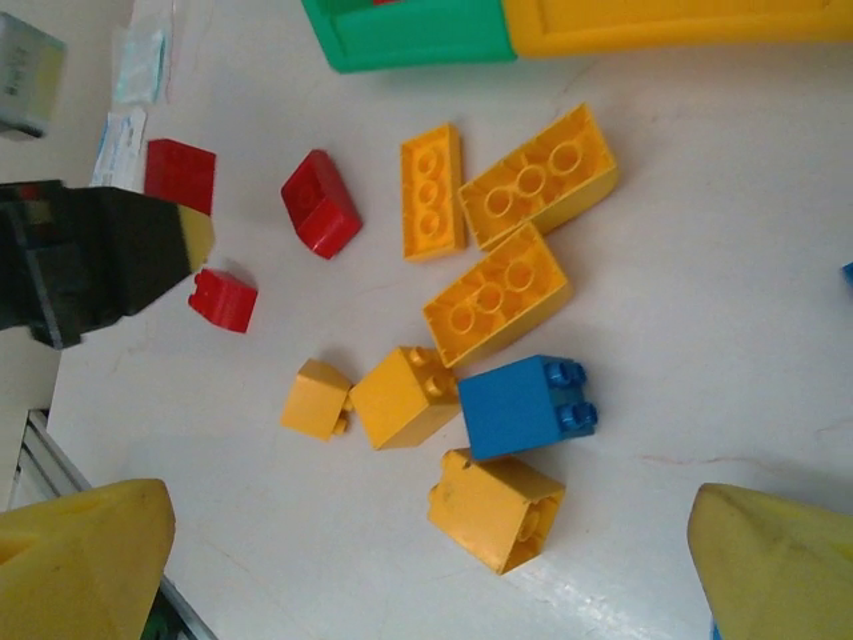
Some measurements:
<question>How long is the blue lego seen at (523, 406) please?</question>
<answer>4.6 cm.</answer>
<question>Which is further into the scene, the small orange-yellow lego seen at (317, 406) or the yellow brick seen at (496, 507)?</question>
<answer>The small orange-yellow lego.</answer>
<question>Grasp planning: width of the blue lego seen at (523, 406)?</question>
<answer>3.1 cm.</answer>
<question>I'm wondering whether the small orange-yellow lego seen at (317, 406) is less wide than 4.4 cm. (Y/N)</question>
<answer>Y.</answer>
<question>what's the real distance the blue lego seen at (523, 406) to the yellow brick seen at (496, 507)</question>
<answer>3.9 cm.</answer>
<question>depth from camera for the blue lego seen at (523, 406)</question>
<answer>19.2 cm.</answer>
